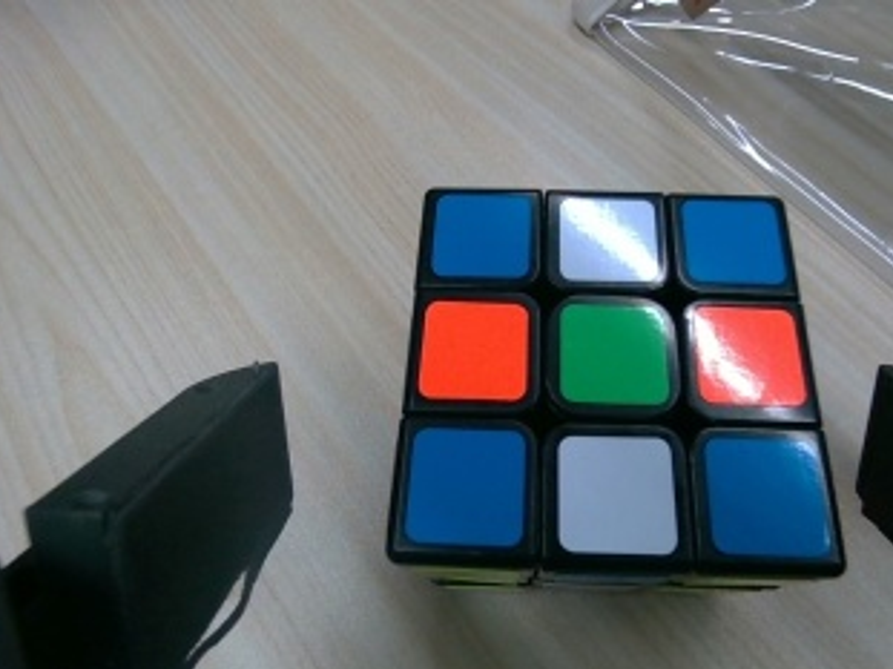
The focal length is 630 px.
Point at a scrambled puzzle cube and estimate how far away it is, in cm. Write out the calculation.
Position in the image: (615, 455)
Edge pixels: (405, 386), (812, 391)
Span in pixels = √((812 - 405)² + (391 - 386)²) = 407 px
Real span ≈ 5.4 cm
Distance from the camera = focal length · real span / span in pixels = 630 · 5.4 / 407 = 8.4 cm
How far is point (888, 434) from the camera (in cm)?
8.5
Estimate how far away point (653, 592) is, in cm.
12.5
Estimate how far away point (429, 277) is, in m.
0.091
